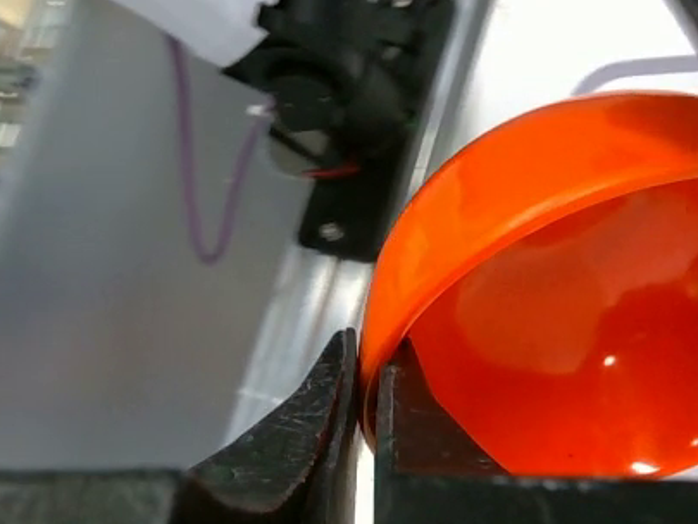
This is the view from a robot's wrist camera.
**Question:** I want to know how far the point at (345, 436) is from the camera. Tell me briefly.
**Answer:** In camera coordinates, the point at (345, 436) has a depth of 9 cm.

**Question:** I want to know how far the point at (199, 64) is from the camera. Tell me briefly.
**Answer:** In camera coordinates, the point at (199, 64) has a depth of 61 cm.

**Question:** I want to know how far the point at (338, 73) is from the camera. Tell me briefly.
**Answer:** In camera coordinates, the point at (338, 73) has a depth of 37 cm.

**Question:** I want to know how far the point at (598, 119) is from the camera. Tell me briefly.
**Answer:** In camera coordinates, the point at (598, 119) has a depth of 11 cm.

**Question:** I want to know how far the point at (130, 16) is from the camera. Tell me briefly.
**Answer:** In camera coordinates, the point at (130, 16) has a depth of 69 cm.

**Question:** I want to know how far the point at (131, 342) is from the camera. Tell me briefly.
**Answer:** In camera coordinates, the point at (131, 342) has a depth of 56 cm.

